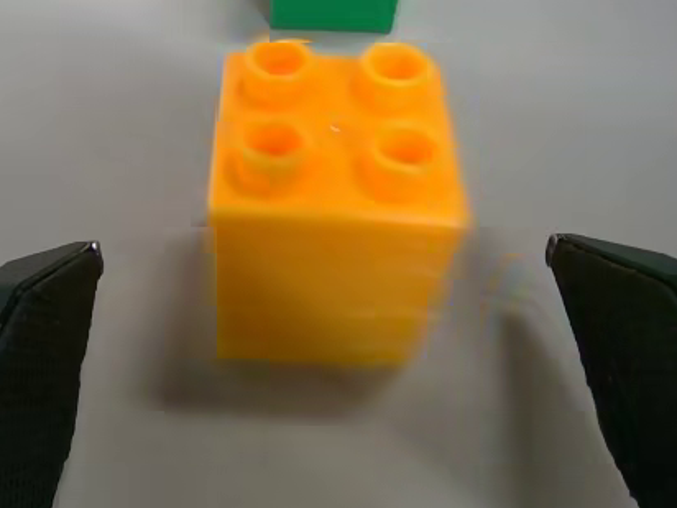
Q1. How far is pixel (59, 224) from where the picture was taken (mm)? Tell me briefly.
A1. The depth of pixel (59, 224) is 117 millimeters.

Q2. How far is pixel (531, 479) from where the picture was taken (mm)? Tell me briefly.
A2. The depth of pixel (531, 479) is 98 millimeters.

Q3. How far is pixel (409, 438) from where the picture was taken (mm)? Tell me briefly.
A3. The depth of pixel (409, 438) is 100 millimeters.

